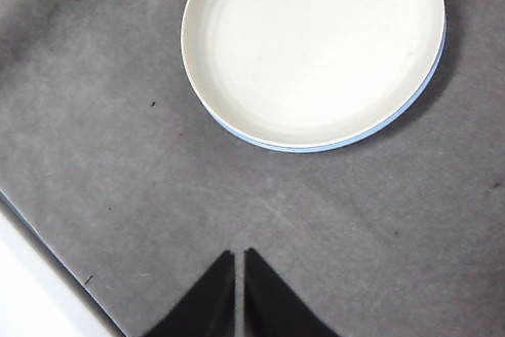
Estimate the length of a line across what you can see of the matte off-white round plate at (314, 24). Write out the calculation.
True span ≈ 20.7 cm
Opposite edges: (182, 30), (443, 30)
Span in the image = 443 - 182 = 261 px
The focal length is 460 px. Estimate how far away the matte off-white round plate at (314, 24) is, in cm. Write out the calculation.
Distance = focal length * true span / span in the image = 460 * 20.7 / 261 = 36.5 cm
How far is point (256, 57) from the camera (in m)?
0.392
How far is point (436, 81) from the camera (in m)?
0.348
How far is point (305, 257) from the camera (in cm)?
33.5
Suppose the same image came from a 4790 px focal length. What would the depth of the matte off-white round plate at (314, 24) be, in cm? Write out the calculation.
Distance = focal length * true span / span in the image = 4790 * 20.7 / 261 = 379.9 cm
